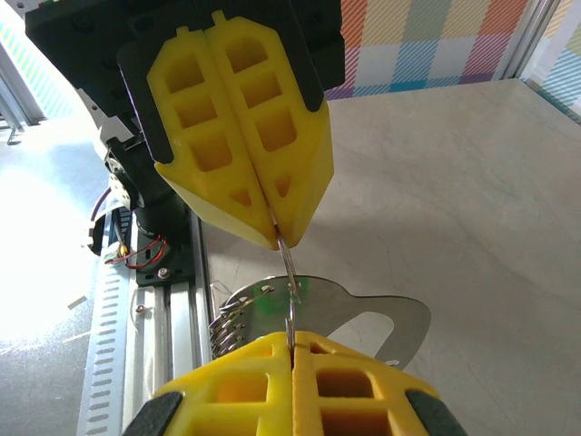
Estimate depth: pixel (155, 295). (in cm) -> Approx. 42.2 cm.
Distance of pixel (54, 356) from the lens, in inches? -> Approx. 14.8 in.
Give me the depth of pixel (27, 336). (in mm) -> Approx. 388 mm.
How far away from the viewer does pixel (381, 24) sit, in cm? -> Approx. 68.0 cm.
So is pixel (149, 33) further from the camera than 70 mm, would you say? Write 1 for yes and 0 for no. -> 1
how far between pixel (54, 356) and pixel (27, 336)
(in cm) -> Approx. 4.4 cm.
